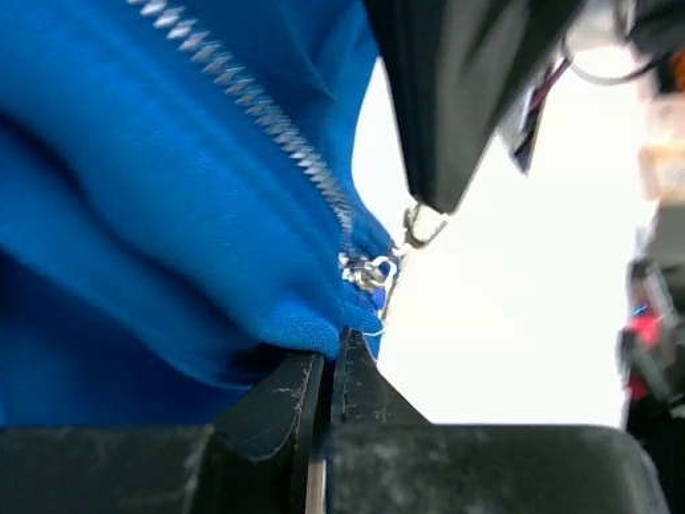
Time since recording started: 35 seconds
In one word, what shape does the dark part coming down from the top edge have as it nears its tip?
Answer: Tapered
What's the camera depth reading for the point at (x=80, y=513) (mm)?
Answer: 31
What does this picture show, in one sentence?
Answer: It shows a close-up of a dark gripper holding blue fabric with a metallic-looking zipper over a white surface.
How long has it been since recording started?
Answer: It has been 35 seconds since recording started.
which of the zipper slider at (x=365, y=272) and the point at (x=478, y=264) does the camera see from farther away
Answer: point at (x=478, y=264)
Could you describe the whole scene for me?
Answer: Dark gripper jaws are pinching a piece of bright blue fabric with a silvery zipper running along it. Another dark, tapered part with a small metal hook or loop at its tip reaches in from above, near the end of the zipper. Behind them is a bright white surface, with blurry clutter along the right side.
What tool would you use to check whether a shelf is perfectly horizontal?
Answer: A spirit level
